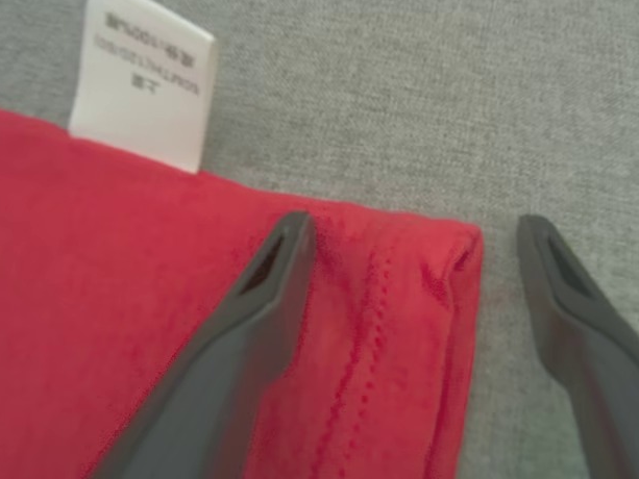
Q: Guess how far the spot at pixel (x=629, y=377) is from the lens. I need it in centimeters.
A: 6.6 cm
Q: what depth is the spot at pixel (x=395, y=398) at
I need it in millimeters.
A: 90 mm
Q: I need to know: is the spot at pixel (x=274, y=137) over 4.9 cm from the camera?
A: Yes
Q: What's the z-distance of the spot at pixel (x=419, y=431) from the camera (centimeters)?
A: 8.7 cm
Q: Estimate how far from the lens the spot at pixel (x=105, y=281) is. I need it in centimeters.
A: 10.5 cm
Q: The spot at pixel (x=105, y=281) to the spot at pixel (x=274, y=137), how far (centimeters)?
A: 4.4 cm
